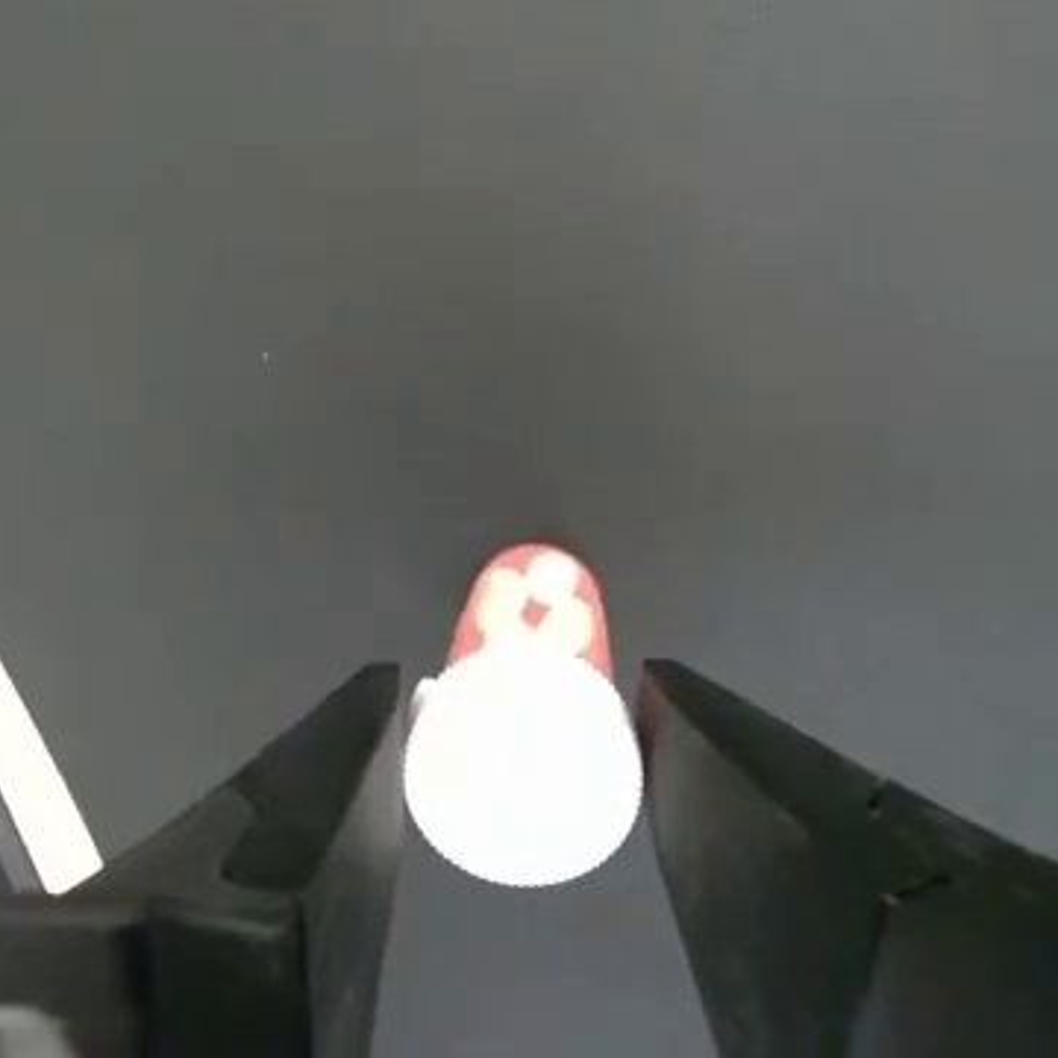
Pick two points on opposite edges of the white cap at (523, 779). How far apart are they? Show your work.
True size ≈ 2.5 cm
Opposite edges: (523, 645), (523, 886)
Apparent size = 886 - 645 = 241 px
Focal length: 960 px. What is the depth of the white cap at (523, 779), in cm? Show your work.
Distance = focal length * true size / apparent size = 960 * 2.5 / 241 = 10.0 cm
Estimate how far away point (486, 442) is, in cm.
15.4
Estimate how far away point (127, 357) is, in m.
0.160
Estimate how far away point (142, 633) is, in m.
0.173
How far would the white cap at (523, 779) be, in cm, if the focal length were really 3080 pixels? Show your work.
Distance = focal length * true size / apparent size = 3080 * 2.5 / 241 = 32.0 cm
